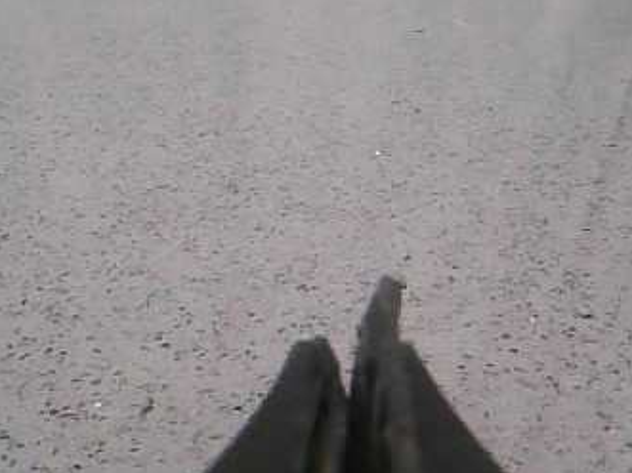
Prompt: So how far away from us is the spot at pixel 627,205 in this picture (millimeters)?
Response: Approx. 363mm.

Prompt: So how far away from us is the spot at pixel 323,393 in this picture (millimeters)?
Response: Approx. 107mm.

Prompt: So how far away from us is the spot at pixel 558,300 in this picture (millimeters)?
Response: Approx. 300mm.

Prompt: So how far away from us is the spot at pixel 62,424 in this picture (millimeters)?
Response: Approx. 247mm.

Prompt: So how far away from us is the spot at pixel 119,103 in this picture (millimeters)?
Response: Approx. 468mm.

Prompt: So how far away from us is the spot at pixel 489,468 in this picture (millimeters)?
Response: Approx. 89mm.

